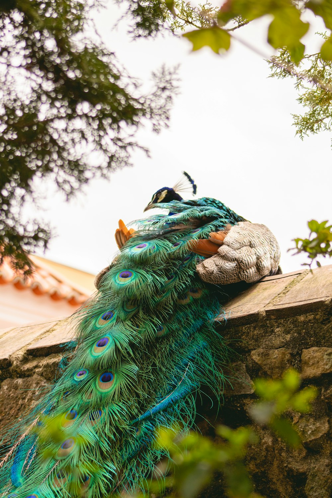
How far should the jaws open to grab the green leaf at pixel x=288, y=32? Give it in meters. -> Just about 0.052 meters.
